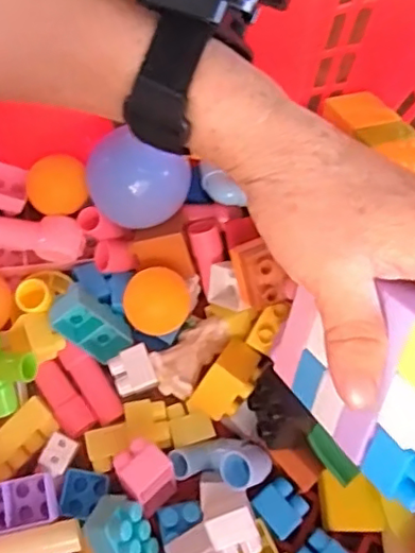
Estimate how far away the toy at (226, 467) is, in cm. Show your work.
Endpoints: (168, 454), (272, 472)
Actual size ≈ 5.6 cm
Size in the image = √((272 - 168)² + (472 - 454)²) = 106 px
Focal length ≈ 630 px
Distance from the camera = focal length · actual size / size in the image = 630 · 5.6 / 106 = 33.3 cm
